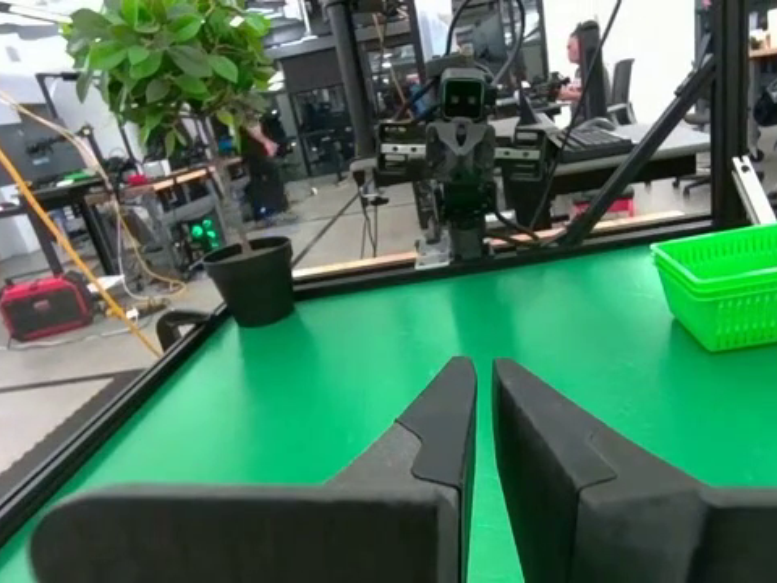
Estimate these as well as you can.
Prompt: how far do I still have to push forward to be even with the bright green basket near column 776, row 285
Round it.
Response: 0.30 metres

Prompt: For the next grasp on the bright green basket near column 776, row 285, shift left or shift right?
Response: right

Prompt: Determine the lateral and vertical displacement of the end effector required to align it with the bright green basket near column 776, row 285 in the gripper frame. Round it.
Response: 0.27 metres to the right, 0.08 metres down

